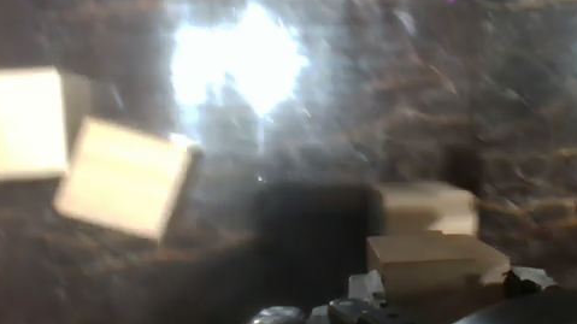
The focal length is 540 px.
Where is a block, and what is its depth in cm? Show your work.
Location: (122, 181)
Opposite edges: (108, 227), (137, 130)
Size in the image = √((137 − 108)² + (227 − 130)²) = 101 px
Physical size ≈ 4.9 cm
Distance = focal length × physical size / size in the image = 540 × 4.9 / 101 = 26.2 cm
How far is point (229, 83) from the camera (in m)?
0.317
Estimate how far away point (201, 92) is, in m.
0.315
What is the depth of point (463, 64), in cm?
33.7
